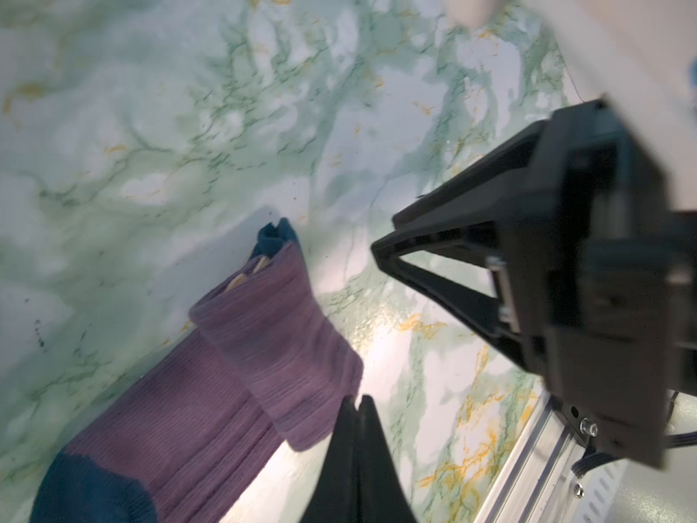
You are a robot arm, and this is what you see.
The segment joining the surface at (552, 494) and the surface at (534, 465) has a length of 2.8 centimetres.
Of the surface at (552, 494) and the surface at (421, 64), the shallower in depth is the surface at (421, 64).
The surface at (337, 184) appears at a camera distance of 19.4 centimetres.
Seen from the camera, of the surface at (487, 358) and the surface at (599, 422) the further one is the surface at (487, 358).
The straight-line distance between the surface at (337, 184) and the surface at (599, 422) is 16.3 centimetres.
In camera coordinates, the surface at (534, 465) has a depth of 24.9 centimetres.
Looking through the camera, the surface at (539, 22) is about 26.5 centimetres away.
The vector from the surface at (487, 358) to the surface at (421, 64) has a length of 22.1 centimetres.
